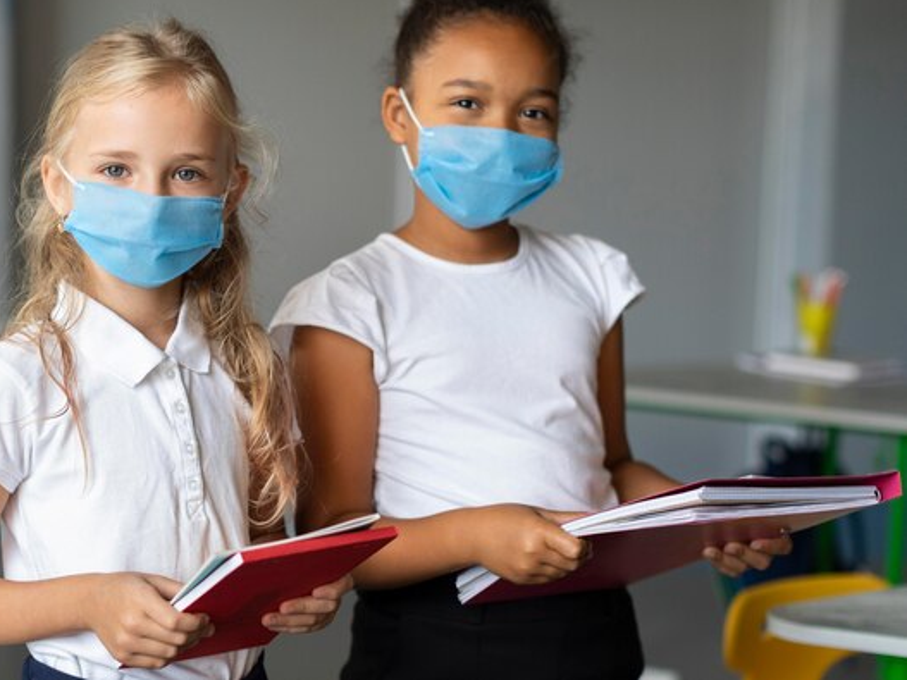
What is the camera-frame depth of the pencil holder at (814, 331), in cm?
377.1
